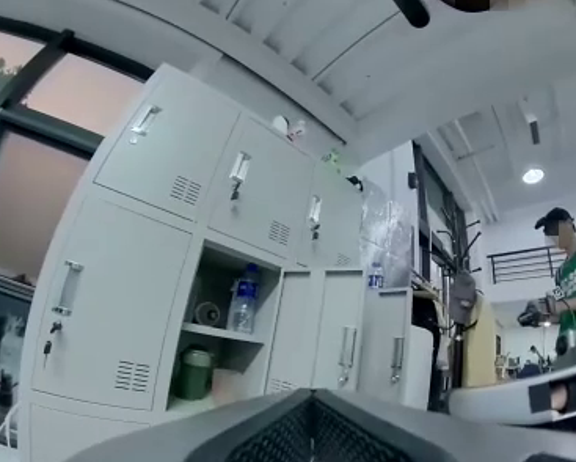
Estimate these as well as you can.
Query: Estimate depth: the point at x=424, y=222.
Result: 309.8 centimeters
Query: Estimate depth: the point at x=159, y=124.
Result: 58.5 centimeters
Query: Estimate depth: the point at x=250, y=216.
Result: 67.8 centimeters
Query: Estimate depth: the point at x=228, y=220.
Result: 63.4 centimeters
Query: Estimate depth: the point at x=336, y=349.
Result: 51.0 centimeters
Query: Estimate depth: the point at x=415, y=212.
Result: 245.7 centimeters
